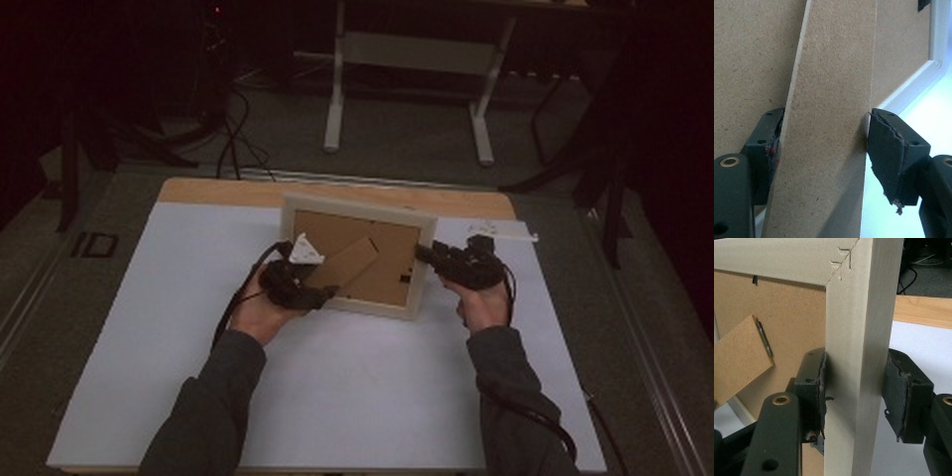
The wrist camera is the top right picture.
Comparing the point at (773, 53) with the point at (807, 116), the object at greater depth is the point at (773, 53).
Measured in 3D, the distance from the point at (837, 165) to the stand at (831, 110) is 2.3 centimeters.
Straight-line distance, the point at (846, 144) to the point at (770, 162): 3.4 centimeters.
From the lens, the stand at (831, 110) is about 9.3 centimeters away.
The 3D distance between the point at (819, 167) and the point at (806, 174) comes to 0.6 centimeters.
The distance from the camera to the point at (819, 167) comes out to 8.7 centimeters.
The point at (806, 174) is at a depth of 8.3 centimeters.
